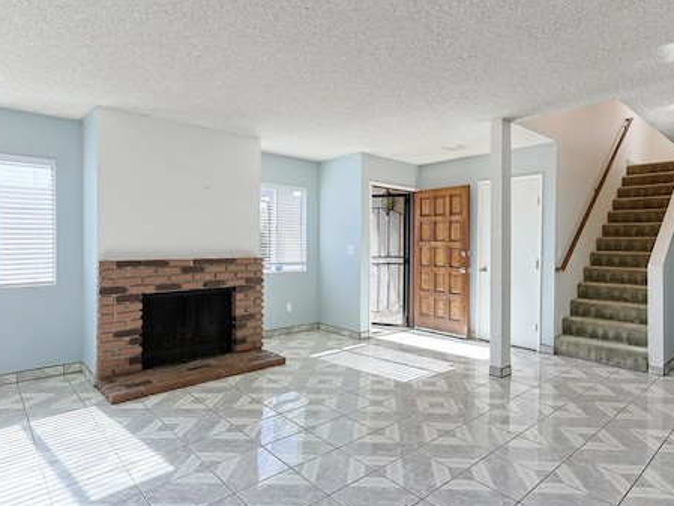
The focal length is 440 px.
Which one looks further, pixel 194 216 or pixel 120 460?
pixel 194 216

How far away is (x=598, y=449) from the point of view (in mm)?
2677

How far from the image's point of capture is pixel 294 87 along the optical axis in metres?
3.47

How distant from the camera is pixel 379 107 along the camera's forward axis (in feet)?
12.7

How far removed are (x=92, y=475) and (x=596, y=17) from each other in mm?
3705

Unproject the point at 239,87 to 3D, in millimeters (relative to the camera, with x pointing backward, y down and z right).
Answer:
(-3510, -1298, -752)

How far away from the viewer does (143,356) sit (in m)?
4.43

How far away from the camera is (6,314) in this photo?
4.19 metres

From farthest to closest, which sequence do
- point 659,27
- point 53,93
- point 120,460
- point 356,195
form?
point 356,195 > point 53,93 > point 120,460 > point 659,27

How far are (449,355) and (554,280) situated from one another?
150cm

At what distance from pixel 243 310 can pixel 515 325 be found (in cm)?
326

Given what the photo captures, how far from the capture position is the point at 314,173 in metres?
6.46

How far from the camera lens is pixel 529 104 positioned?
3.68 meters

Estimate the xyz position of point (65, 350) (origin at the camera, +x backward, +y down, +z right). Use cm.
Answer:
(-450, 94, -260)

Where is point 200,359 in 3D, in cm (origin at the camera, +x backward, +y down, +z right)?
(-472, 110, -140)

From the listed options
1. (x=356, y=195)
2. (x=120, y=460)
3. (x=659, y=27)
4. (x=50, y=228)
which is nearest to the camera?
(x=659, y=27)

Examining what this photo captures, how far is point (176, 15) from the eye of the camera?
2407mm

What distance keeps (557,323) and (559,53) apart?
340cm

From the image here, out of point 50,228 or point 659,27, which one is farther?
point 50,228

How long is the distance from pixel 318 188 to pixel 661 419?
482cm

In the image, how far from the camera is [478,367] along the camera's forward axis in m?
4.55

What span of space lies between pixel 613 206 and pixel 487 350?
10.5 ft

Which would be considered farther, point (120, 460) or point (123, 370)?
point (123, 370)
